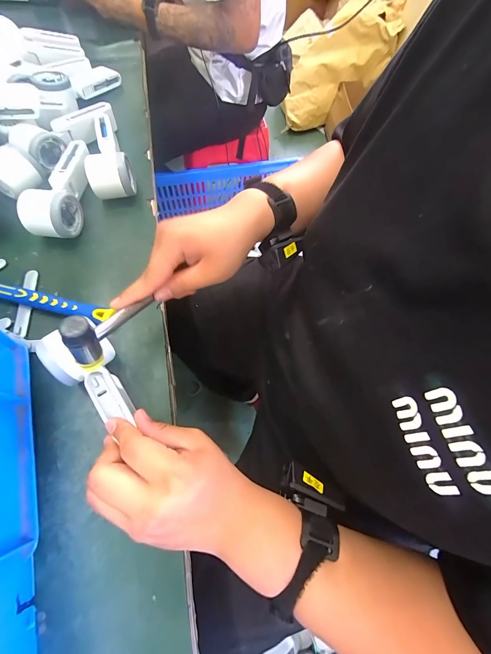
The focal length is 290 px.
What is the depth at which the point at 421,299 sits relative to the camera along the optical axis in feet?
0.68

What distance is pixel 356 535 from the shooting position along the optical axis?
285 millimetres

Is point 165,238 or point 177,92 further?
point 177,92

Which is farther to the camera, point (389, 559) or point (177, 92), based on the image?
point (177, 92)

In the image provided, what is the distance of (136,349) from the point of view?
1.138ft

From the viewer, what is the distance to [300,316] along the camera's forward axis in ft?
1.22

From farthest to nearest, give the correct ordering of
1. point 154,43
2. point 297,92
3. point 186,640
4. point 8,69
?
point 297,92, point 154,43, point 8,69, point 186,640

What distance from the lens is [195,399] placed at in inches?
40.84

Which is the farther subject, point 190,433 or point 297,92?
point 297,92

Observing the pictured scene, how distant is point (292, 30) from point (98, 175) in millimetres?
2316

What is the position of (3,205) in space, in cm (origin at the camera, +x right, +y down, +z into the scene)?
(-34.0, -17.2, 39.6)

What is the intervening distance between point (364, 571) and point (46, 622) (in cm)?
27.1

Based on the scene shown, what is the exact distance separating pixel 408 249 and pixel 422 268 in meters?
0.02

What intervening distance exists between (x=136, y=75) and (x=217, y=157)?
0.49 metres

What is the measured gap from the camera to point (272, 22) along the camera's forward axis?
0.67m

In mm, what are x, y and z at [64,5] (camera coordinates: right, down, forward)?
(-435, -773, 648)

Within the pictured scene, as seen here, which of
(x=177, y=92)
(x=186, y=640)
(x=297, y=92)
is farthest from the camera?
(x=297, y=92)

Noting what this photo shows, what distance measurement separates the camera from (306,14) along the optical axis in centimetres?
181.3

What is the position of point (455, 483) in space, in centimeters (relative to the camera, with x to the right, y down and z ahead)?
(13.5, 10.0, 18.7)

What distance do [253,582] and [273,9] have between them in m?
1.08

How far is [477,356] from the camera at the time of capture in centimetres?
17.5

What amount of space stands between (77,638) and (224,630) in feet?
0.66

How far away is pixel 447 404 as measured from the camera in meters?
0.19
